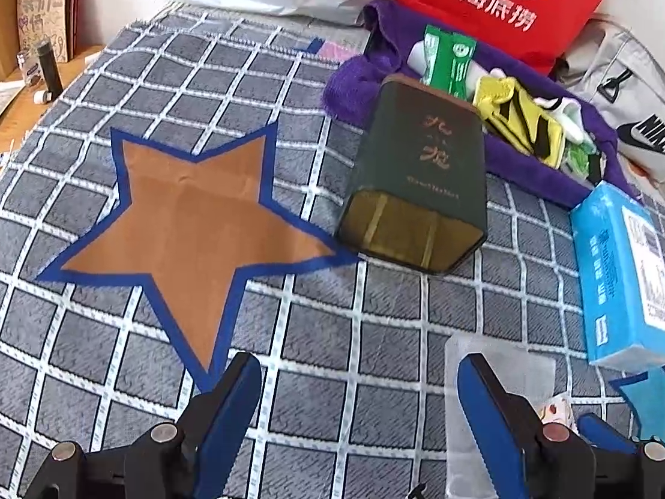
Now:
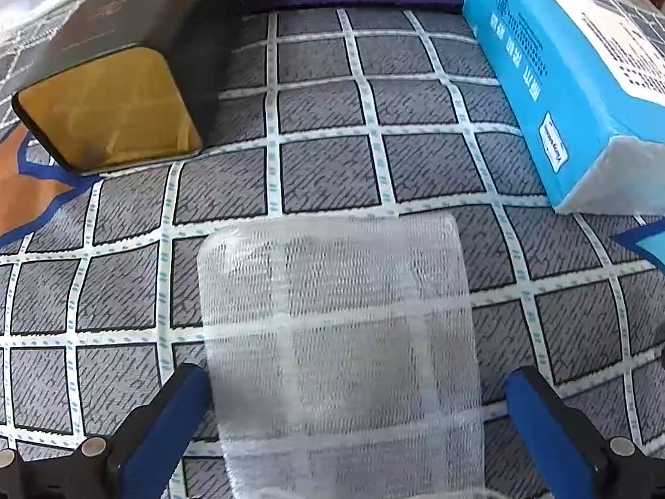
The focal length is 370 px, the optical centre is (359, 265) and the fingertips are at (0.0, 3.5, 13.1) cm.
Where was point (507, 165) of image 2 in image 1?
[574, 332]
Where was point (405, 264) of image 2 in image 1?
[530, 376]
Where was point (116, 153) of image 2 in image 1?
[375, 243]
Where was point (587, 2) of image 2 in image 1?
[646, 248]
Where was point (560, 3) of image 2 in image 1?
[633, 252]
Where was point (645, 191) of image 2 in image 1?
[634, 364]
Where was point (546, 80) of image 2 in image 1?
[611, 298]
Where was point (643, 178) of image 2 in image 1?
[636, 360]
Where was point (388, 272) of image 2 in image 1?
[524, 379]
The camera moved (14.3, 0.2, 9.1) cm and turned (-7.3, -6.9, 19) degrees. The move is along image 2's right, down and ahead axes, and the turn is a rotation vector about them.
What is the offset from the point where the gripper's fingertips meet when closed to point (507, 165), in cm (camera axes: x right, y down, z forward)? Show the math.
In image 1: (574, 332)
Lens distortion: too large to triangulate
Depth ≈ 14.7 cm
Right of the camera ≈ 6.4 cm
Down from the camera ≈ -4.3 cm
From the fingertips = (right, down, depth) − fingertips = (6.4, -4.3, 14.7) − (0.0, 3.5, 13.1) = (6.4, -7.8, 1.6) cm
Would closing now pinch that exact spot? no
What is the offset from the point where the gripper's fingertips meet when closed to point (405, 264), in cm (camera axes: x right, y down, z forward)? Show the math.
In image 1: (530, 376)
Lens distortion: too large to triangulate
Depth ≈ 12.6 cm
Right of the camera = (x − centre x) × depth / focal length = (405 − 359) × 12.6 / 370 = 1.6 cm
Down from the camera = (y − centre y) × depth / focal length = (264 − 265) × 12.6 / 370 = 0.0 cm
From the fingertips = (right, down, depth) − fingertips = (1.6, 0.0, 12.6) − (0.0, 3.5, 13.1) = (1.6, -3.5, -0.5) cm
Would closing now pinch that exact spot? no
